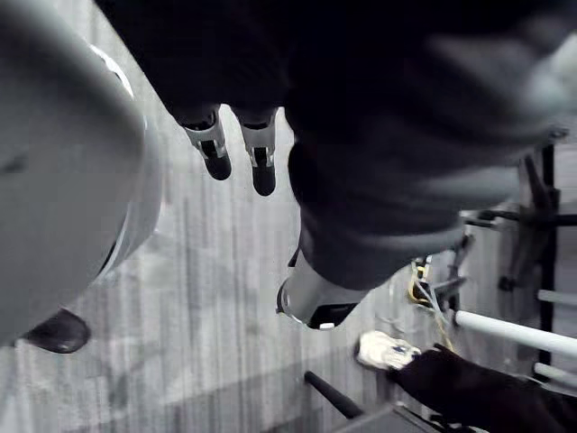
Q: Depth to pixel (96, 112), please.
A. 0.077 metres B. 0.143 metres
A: B. 0.143 metres
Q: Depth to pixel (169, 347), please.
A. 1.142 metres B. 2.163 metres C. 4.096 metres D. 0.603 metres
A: D. 0.603 metres
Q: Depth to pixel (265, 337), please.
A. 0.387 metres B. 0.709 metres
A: B. 0.709 metres
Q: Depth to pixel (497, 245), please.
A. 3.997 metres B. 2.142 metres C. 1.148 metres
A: C. 1.148 metres
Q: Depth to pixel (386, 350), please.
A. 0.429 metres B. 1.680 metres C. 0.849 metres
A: C. 0.849 metres
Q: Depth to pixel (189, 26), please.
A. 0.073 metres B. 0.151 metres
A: A. 0.073 metres
